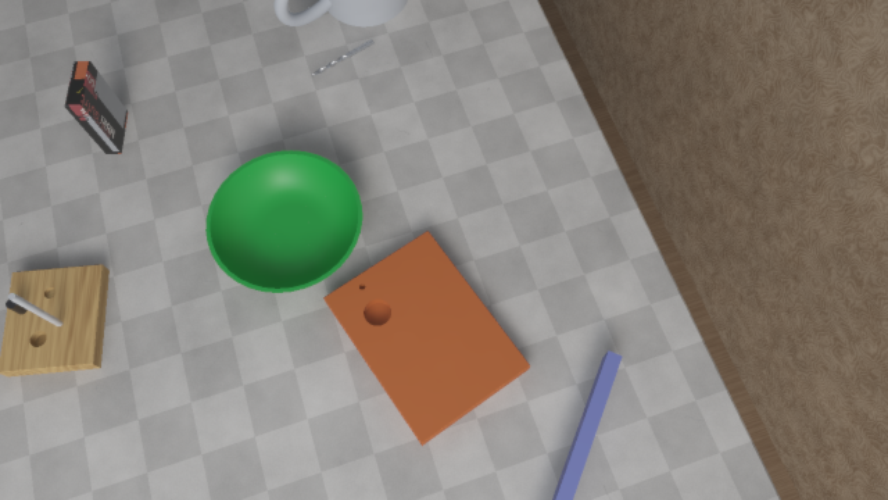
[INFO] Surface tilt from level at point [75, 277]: 0°
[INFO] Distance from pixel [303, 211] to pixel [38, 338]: 0.192 m
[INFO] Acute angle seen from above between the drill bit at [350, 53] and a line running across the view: 35°
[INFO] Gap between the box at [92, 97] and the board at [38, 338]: 0.092 m
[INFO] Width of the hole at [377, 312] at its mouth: 0.018 m
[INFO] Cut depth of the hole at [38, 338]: 0.007 m
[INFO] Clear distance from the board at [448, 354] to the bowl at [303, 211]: 0.012 m
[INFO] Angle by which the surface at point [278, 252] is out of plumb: 90°
